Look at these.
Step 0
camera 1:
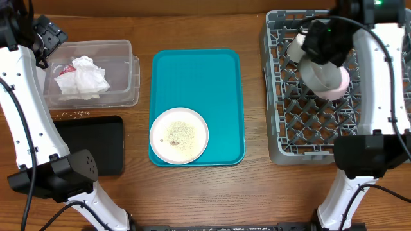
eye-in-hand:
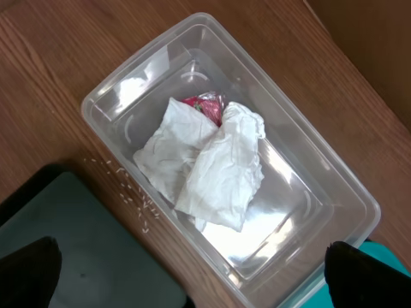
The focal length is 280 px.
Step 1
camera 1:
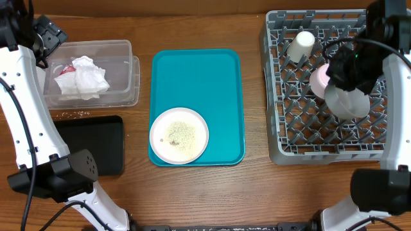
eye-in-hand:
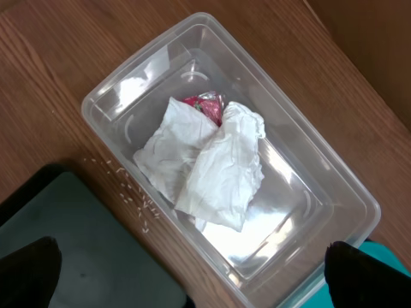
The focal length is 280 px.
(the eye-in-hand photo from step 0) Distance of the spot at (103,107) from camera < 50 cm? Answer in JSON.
{"value": true}

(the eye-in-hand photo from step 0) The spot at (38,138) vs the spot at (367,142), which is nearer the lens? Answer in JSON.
{"value": "spot at (38,138)"}

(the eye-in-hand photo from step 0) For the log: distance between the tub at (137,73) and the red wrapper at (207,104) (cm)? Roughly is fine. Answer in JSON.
{"value_cm": 11}

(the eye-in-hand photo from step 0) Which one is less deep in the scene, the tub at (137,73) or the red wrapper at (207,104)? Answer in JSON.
{"value": "tub"}

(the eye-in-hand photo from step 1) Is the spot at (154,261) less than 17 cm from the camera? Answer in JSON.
{"value": false}

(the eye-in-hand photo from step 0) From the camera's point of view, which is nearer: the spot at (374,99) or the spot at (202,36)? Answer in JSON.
{"value": "spot at (202,36)"}

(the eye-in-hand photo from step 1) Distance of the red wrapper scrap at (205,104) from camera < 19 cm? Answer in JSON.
{"value": false}

